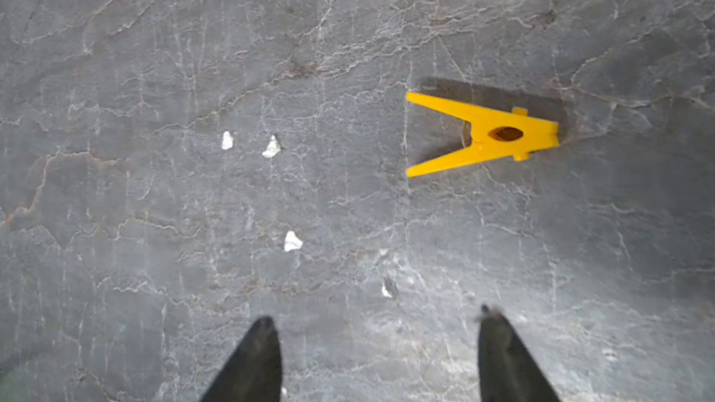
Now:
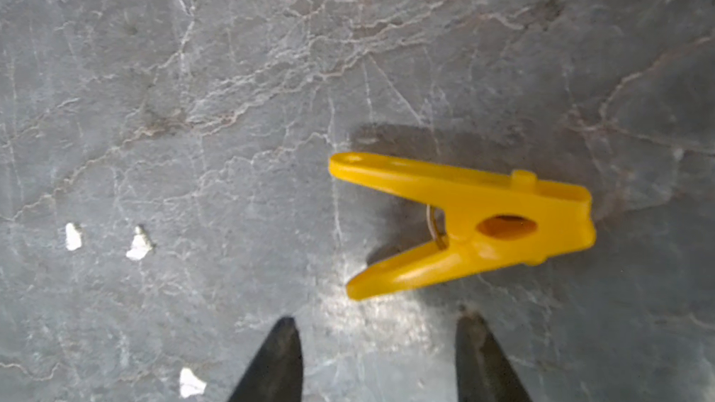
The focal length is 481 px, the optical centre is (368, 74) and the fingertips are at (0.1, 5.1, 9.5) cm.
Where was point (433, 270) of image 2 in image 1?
[460, 159]
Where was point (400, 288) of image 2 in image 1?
[440, 171]
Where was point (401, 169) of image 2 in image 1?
[447, 101]
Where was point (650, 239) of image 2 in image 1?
[592, 156]
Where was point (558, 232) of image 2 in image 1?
[535, 138]
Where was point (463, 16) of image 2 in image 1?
[497, 17]
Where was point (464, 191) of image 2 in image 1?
[484, 112]
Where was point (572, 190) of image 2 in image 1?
[548, 120]
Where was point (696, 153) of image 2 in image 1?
[623, 106]
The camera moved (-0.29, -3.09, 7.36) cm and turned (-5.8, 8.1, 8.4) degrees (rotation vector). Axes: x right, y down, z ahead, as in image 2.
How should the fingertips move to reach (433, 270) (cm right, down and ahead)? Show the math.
Same point in image 1: (460, 159)
Lens distortion: small
Corrected for the turn = (460, 159) rotated by (5.8, -8.1, -8.4) degrees = (398, 100)
Parallax in y = 100 - 270 = -170 px
Pixels from centre = 100 - 74 = 26 px
Depth = (focal length * move down - pixels from centre * move ahead) / parallax = (481 * (-3.09) - 26 * 7.36) / (-170) = (-1486.29 - 191.36) / (-170) = -1677.65 / (-170) = 9.9 cm
Right of the camera ≈ 1.3 cm
Down from the camera ≈ 3.8 cm
From the fingertips = (right, down, depth) - fingertips = (1.3, 3.8, 9.9) - (0.1, 5.1, 9.5) = (1.2, -1.3, 0.4) cm
Between the fingers? maybe
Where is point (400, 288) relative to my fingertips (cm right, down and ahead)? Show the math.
Same point in image 1: (440, 171)
Lens distortion: small
Corrected for the turn = (440, 171) rotated by (5.8, -8.1, -8.4) degrees = (381, 114)
Parallax in y = 114 - 288 = -174 px
Pixels from centre = 114 - 74 = 40 px
Depth = (focal length * move down - pixels from centre * move ahead) / parallax = (481 * (-3.09) - 40 * 7.36) / (-174) = (-1486.29 - 294.4) / (-174) = -1780.69 / (-174) = 10.2 cm
Right of the camera ≈ 0.7 cm
Down from the camera ≈ 4.2 cm
From the fingertips = (right, down, depth) - fingertips = (0.7, 4.2, 10.2) - (0.1, 5.1, 9.5) = (0.6, -0.9, 0.7) cm
Between the fingers? maybe
